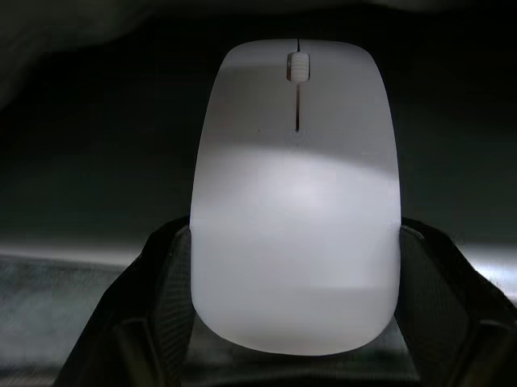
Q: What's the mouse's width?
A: I'd estimate 5.1 cm.
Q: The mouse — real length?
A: Around 9.3 cm long.
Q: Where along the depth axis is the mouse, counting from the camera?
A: Somewhere near 7.6 cm.
